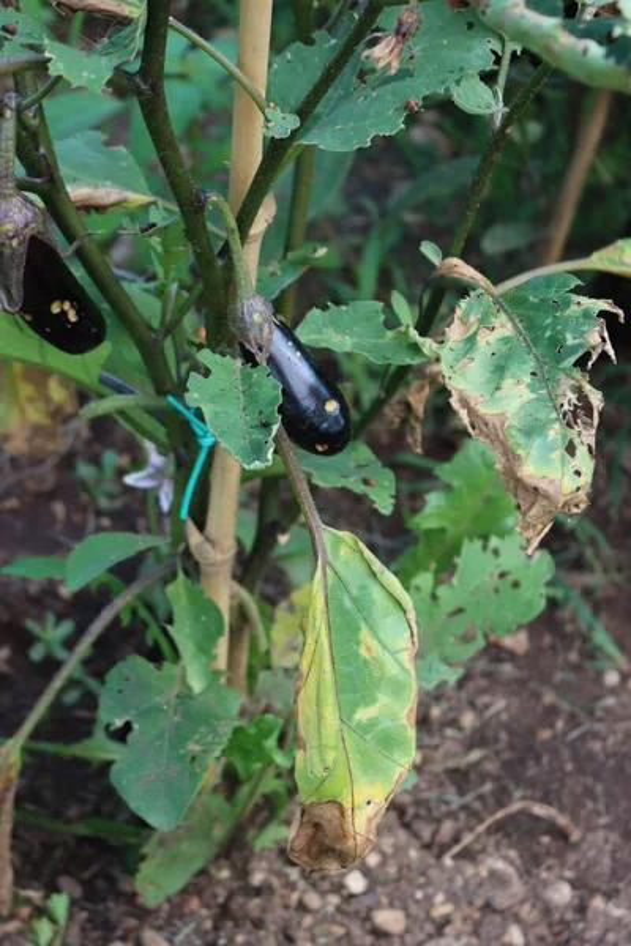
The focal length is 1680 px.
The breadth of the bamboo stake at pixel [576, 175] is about 1.6 cm.
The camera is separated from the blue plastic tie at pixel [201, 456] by 91.0 cm.
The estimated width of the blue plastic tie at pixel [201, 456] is 0.4 cm.
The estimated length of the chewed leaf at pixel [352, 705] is 15.4 cm.
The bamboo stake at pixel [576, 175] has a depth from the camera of 134.6 cm.
